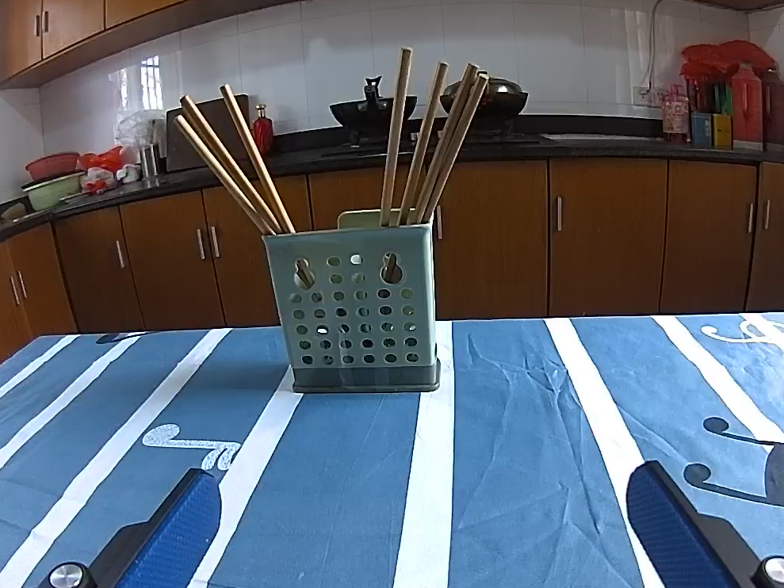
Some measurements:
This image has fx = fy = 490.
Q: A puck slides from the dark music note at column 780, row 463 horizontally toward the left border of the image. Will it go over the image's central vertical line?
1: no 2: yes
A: 2
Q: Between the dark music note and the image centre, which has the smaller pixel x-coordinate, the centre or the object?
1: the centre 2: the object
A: 1
